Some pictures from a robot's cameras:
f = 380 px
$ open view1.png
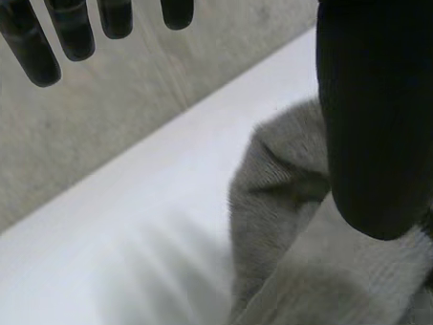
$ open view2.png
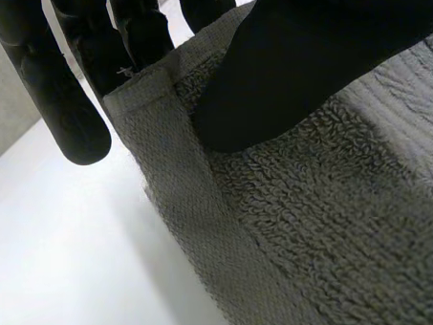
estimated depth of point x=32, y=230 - 12.4 inches
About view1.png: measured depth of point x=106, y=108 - 23.0 inches
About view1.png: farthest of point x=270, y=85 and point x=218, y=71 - Point x=218, y=71
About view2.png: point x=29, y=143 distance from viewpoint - 19.0 inches
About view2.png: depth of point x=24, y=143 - 19.6 inches
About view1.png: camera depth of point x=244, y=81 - 25.3 inches
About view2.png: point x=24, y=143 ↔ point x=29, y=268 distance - 10.7 inches
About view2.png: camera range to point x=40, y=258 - 11.0 inches
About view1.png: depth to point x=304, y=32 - 28.9 inches
